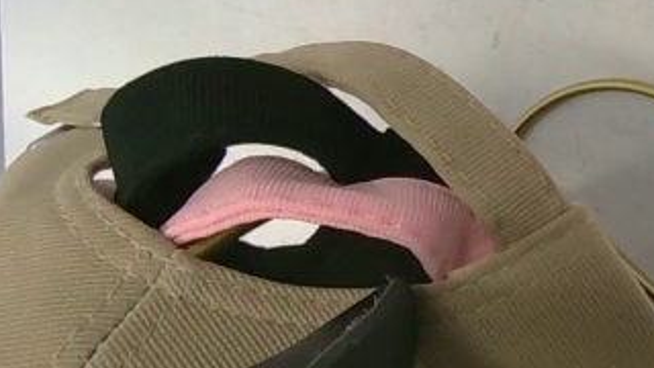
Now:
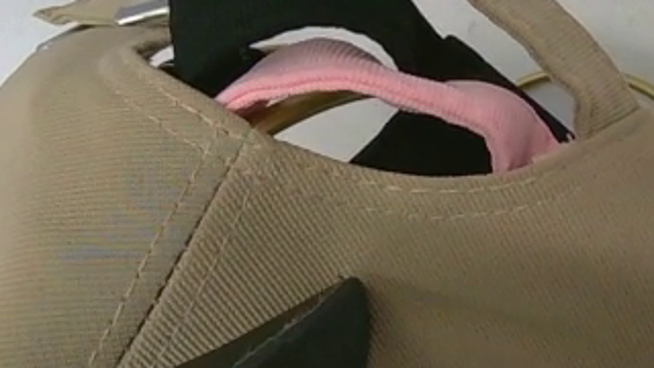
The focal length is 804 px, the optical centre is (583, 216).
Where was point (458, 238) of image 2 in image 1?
hidden
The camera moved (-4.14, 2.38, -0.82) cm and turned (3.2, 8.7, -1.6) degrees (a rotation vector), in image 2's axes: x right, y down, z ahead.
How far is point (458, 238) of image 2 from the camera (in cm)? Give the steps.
Match in image 1: hidden, so can't triangulate
Depth by eye ≈ 14.9 cm
